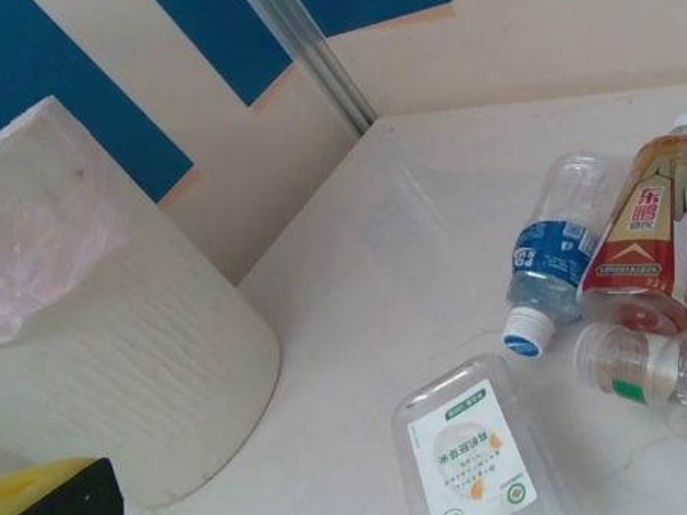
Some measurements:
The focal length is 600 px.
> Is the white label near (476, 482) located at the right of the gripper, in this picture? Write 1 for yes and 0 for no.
1
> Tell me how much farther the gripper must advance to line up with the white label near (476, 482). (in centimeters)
Approximately 17.0 cm.
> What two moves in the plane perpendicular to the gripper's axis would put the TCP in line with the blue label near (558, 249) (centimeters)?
Right: 10.0 cm, down: 9.0 cm.
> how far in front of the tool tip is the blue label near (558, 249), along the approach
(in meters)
Approximately 0.294 m.
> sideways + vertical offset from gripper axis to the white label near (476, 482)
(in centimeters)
Right: 3.8 cm, down: 17.2 cm.
